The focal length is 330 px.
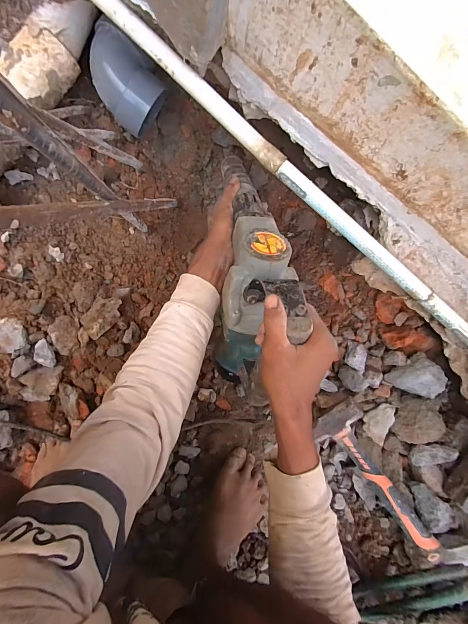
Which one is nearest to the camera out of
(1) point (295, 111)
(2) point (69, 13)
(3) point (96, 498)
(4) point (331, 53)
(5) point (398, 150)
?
(3) point (96, 498)

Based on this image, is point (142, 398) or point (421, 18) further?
point (142, 398)

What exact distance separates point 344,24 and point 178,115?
43.3 centimetres

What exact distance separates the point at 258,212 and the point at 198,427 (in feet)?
1.257

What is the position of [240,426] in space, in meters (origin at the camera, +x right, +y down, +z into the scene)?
(0.013, 0.215, 0.609)

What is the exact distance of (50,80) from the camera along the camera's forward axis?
509 mm

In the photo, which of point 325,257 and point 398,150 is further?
point 325,257

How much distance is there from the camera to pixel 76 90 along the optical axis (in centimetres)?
59.9

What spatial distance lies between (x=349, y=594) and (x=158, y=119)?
2.527ft

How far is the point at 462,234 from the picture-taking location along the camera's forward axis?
382 millimetres

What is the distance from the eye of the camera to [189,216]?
0.656 m

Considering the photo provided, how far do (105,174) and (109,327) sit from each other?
0.286 m

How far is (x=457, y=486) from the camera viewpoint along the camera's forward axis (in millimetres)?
568

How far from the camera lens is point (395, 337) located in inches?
22.77

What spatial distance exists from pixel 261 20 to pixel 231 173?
260 mm

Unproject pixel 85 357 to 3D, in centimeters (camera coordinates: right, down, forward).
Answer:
(-25.5, 7.8, 56.2)

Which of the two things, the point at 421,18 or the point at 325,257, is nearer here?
the point at 421,18

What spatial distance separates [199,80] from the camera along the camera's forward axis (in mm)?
381

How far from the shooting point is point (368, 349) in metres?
0.613

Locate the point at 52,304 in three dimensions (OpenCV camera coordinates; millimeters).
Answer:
(-301, -12, 540)

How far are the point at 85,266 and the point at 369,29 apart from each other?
0.516 m

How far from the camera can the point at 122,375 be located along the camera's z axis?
0.375 meters

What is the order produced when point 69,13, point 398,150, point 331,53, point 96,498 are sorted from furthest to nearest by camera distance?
point 69,13, point 398,150, point 331,53, point 96,498
